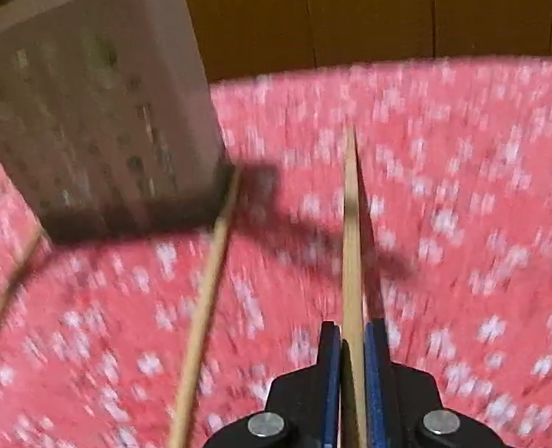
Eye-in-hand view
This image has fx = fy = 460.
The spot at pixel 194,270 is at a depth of 0.229 m.
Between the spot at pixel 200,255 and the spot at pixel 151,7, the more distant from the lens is the spot at pixel 200,255.
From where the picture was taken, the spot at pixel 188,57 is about 0.214 m away.
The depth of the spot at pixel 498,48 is 1.278 m.
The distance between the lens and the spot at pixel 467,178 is 0.237 m.
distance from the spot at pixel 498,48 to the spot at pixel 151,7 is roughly 1.432 m
